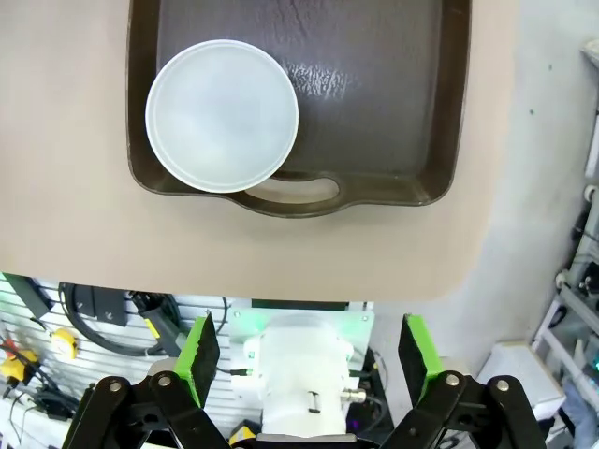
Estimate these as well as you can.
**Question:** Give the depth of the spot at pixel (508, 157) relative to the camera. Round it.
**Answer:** The camera is 51 in from the spot at pixel (508, 157).

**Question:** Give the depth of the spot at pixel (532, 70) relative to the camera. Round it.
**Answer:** The camera is 44 in from the spot at pixel (532, 70).

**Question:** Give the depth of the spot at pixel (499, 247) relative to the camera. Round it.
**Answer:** The camera is 58 in from the spot at pixel (499, 247).

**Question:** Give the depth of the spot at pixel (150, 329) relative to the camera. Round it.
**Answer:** The camera is 20 in from the spot at pixel (150, 329).

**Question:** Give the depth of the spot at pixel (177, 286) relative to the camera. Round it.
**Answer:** The camera is 14 in from the spot at pixel (177, 286).

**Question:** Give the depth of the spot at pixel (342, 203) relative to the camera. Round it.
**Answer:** The camera is 11 in from the spot at pixel (342, 203).

